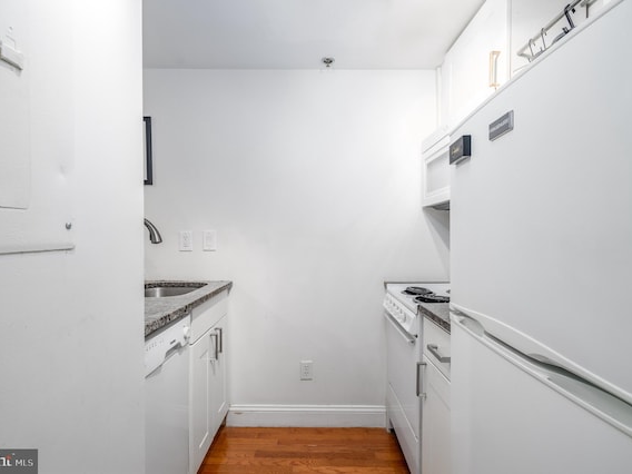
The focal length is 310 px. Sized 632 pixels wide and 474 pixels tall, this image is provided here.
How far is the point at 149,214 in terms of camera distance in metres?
2.19

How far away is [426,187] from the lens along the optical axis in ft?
6.80

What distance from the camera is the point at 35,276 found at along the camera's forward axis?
52 centimetres

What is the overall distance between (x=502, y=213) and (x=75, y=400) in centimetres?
103

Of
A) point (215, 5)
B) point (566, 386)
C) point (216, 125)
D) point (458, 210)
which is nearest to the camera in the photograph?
point (566, 386)

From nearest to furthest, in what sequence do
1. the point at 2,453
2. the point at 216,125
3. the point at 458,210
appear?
1. the point at 2,453
2. the point at 458,210
3. the point at 216,125

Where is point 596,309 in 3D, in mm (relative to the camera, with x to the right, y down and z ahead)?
(457, 118, 495)

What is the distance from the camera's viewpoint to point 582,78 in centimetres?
52

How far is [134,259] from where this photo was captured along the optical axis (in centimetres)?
82

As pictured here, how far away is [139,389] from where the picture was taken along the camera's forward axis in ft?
2.79

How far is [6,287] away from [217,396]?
1.69 meters

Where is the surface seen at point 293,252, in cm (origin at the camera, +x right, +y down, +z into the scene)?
(-16, 11, 219)

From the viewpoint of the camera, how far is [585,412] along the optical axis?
1.69 feet

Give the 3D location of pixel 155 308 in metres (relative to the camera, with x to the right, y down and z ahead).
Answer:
(-0.66, 0.30, 1.27)

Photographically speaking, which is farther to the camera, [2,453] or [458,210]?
[458,210]

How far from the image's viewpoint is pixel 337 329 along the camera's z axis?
2.18m

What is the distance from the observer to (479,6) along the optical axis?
1.59 m

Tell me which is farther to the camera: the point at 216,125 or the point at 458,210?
the point at 216,125

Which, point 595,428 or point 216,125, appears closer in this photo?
point 595,428

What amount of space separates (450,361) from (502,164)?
2.32 ft

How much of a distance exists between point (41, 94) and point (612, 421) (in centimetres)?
107

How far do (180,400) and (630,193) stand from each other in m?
1.58

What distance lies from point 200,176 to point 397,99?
1.50m
